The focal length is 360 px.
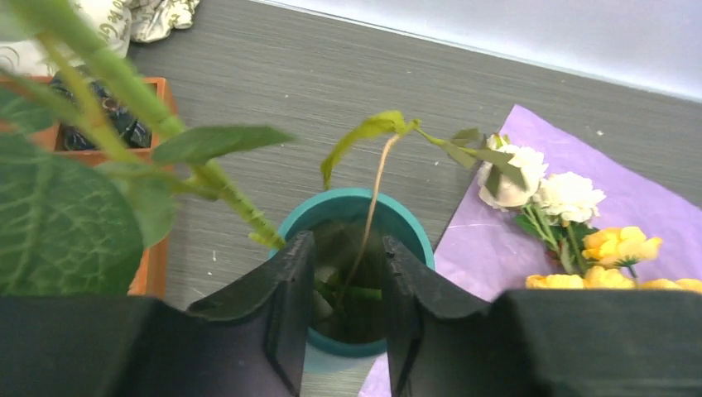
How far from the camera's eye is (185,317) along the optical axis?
4.3 cm

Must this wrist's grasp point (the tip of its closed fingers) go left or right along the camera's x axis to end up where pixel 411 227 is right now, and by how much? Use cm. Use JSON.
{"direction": "right", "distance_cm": 2.9}

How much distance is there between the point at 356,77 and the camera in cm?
47.3

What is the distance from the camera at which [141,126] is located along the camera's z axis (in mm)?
329

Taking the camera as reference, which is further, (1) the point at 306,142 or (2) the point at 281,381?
(1) the point at 306,142

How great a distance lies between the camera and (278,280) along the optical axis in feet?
0.312

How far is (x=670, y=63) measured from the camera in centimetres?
53.7

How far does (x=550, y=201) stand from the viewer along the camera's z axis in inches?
15.33

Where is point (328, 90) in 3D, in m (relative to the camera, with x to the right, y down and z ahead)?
(-0.029, -0.141, 0.456)

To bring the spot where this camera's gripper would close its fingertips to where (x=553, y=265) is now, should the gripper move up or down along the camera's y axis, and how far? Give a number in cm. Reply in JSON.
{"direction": "down", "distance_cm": 5.4}

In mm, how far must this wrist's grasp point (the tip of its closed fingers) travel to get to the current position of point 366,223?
24

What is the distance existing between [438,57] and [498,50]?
115 mm

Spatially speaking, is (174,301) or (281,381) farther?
(174,301)

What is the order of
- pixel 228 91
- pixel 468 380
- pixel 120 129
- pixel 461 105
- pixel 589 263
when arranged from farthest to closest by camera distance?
1. pixel 461 105
2. pixel 228 91
3. pixel 589 263
4. pixel 120 129
5. pixel 468 380

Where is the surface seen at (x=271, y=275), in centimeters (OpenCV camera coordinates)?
(-2.2, 2.1, 9.9)

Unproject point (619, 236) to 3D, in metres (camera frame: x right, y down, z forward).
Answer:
(0.258, 0.035, 0.339)

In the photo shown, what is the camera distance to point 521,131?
1.564 ft

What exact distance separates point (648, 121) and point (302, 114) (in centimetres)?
51.2

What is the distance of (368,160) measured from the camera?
420 mm

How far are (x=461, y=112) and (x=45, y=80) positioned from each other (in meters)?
0.463

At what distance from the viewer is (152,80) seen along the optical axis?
0.365 metres

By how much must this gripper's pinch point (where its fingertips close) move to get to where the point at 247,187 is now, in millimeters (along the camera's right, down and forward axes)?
(-108, -32, 233)

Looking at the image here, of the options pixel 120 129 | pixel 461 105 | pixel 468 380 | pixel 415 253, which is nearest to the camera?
pixel 468 380

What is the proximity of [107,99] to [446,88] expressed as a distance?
0.395 m

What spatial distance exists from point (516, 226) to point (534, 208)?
0.028 meters

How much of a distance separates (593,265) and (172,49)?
1.775 ft
